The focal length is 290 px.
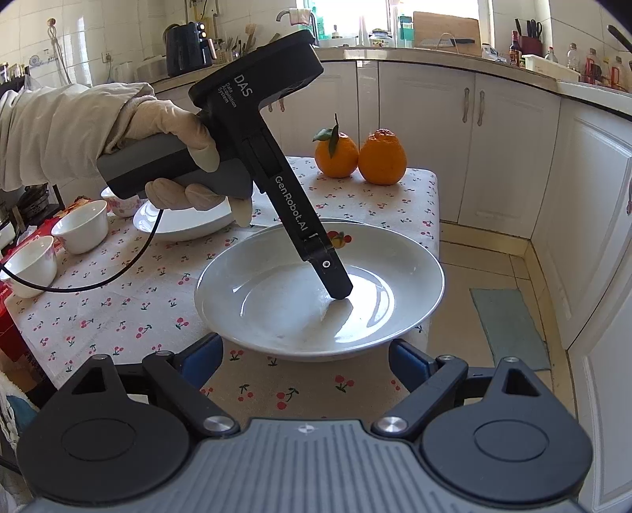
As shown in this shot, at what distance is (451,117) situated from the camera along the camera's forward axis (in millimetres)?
929

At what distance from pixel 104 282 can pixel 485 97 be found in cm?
125.3

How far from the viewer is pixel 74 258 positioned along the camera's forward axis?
361 mm

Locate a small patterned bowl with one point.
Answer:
[119,201]

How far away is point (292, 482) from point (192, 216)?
43.4 cm

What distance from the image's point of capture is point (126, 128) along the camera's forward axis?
0.18 metres

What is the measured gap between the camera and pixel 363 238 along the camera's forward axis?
9.75 inches

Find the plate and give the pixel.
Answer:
[316, 292]

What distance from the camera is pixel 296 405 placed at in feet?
0.60

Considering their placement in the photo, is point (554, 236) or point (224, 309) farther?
point (554, 236)

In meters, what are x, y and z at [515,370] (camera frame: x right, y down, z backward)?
(0.067, 0.032, -0.072)

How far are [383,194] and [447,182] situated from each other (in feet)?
2.80

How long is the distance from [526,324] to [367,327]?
1007 millimetres

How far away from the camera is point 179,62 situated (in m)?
1.17

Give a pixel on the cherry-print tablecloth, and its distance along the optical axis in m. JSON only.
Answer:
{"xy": [130, 308], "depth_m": 0.268}

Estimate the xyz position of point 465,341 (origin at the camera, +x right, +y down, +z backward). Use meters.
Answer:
(0.519, 0.229, -0.834)

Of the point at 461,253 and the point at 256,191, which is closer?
the point at 256,191

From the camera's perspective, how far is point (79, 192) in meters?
1.41

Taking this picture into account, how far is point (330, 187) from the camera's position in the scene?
467mm

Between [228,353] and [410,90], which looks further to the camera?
[410,90]
